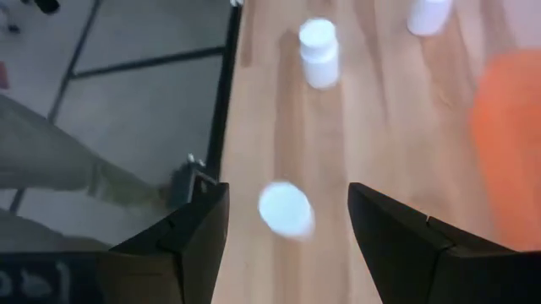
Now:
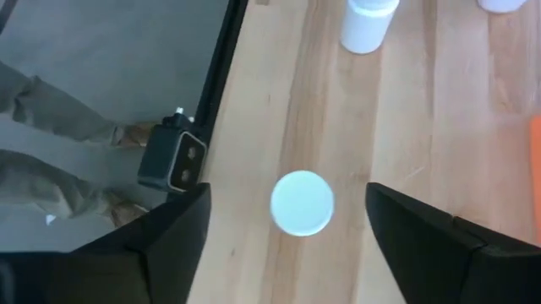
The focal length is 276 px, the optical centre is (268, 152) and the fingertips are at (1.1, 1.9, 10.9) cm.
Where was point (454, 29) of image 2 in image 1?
[393, 55]
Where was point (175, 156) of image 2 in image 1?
[191, 191]
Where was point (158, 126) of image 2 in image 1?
[177, 172]
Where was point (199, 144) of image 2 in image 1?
[210, 183]
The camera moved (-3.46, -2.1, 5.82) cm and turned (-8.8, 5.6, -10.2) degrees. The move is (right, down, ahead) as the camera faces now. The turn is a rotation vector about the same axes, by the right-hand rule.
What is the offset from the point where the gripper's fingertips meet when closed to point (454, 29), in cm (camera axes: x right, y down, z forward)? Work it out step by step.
Match in image 1: (393, 55)
Lens distortion: small
With the camera's turn undone = (393, 55) rotated by (8.8, -5.6, 10.2) degrees = (387, 32)
Parallax in x = 387 - 454 = -67 px
Pixels from centre = 387 - 268 = 119 px
Depth = (focal length * move right - pixels from centre * move ahead) / parallax = (276 * (-3.46) - 119 * 5.82) / (-67) = (-954.96 - 692.58) / (-67) = -1647.54 / (-67) = 24.6 cm
Right of the camera ~ 16.8 cm
Down from the camera ~ -11.2 cm
Offset = (right, down, depth) - fingertips = (16.8, -11.2, 24.6) - (1.1, 1.9, 10.9) = (15.7, -13.1, 13.7) cm
Would closing now pinch that exact spot? no
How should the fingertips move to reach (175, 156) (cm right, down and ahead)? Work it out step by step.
Match in image 1: (191, 191)
Lens distortion: small
With the camera's turn undone = (191, 191) rotated by (8.8, -5.6, 10.2) degrees = (160, 132)
Parallax in y = 132 - 156 = -24 px
Pixels from centre = 132 - 152 = -20 px
Depth = (focal length * move down - pixels from centre * move ahead) / parallax = (276 * (-2.1) - (-20) * 5.82) / (-24) = (-579.6 - (-116.4)) / (-24) = -463.2 / (-24) = 19.3 cm
Right of the camera = (x - centre x) * depth / focal length = (175 - 268) * 19.3 / 276 = -6.5 cm
Down from the camera = (y - centre y) * depth / focal length = (156 - 152) * 19.3 / 276 = 0.3 cm
Offset = (right, down, depth) - fingertips = (-6.5, 0.3, 19.3) - (1.1, 1.9, 10.9) = (-7.6, -1.6, 8.4) cm
Would closing now pinch that exact spot? no
